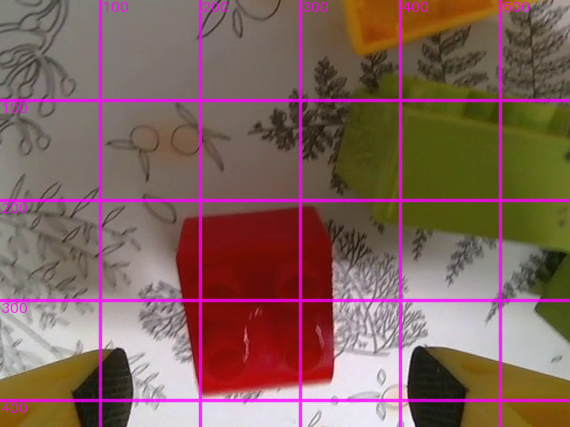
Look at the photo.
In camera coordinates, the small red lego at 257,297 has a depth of 3.6in.
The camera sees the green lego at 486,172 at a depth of 2.9in.
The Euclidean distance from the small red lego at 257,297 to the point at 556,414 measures 2.1in.
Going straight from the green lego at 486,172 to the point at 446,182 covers 0.3in.
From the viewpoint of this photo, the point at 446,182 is 2.9in away.
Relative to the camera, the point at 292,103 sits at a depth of 3.8in.
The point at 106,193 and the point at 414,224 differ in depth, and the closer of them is the point at 414,224.
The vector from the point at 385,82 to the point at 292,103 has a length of 0.8in.
